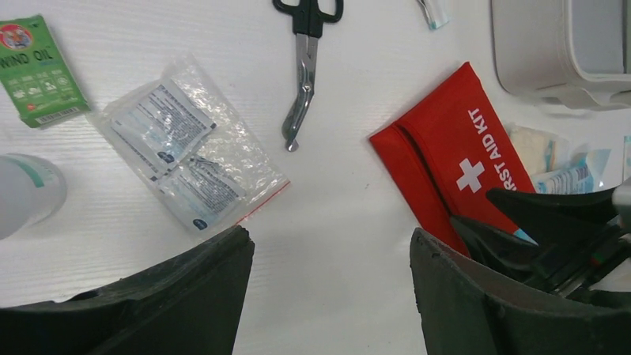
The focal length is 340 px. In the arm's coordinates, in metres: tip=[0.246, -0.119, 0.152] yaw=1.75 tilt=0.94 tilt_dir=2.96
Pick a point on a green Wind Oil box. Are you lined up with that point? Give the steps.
Green Wind Oil box: pixel (35, 77)
Going straight down, the gripper lands at: (260, 208)
Error right in the picture ≈ -0.137 m
Error up in the picture ≈ 0.083 m
Picture right, in the arm's axes = (cos(yaw), sin(yaw)) = (cos(1.75), sin(1.75)) = (-0.178, 0.984)
Picture up, in the arm's axes = (-sin(yaw), cos(yaw)) = (-0.984, -0.178)
Move = error right · picture right + error up · picture up = -0.137 · (-0.178, 0.984) + 0.083 · (-0.984, -0.178) = (-0.057, -0.150) m
New position = tip + move = (0.246, -0.119) + (-0.057, -0.150) = (0.189, -0.269) m
Distance to move = √((-0.057)² + (-0.150)²) = 0.160 m
Lined up (within 0.02 m)? 0.160 ≥ 0.02, so no
